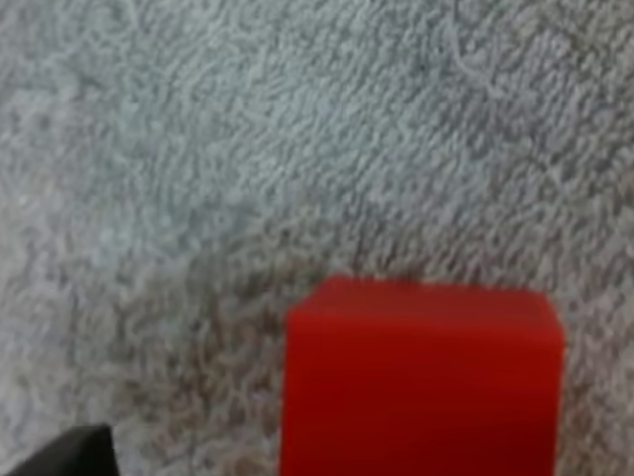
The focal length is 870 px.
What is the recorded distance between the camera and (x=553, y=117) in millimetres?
147

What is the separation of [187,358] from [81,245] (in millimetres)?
27

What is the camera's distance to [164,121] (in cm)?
15.1

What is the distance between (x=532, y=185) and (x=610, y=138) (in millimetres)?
15

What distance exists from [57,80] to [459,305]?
7.9 cm

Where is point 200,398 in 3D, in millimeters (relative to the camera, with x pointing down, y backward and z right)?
(30, -161, -22)

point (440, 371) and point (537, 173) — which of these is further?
point (537, 173)

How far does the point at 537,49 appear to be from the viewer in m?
0.146

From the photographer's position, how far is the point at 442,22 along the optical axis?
0.479 ft

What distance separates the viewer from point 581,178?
0.147 m

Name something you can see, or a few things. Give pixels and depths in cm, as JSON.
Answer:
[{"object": "red cube", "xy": [419, 435], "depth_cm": 12.0}]

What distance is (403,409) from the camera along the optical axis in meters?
0.120

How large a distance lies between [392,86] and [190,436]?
0.074 meters

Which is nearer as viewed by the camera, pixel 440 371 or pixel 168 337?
pixel 440 371

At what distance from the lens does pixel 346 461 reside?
4.80 inches

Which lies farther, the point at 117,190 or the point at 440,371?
the point at 117,190

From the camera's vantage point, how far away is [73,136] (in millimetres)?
154

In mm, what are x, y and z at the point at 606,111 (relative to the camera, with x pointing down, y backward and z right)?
(-21, -145, 49)
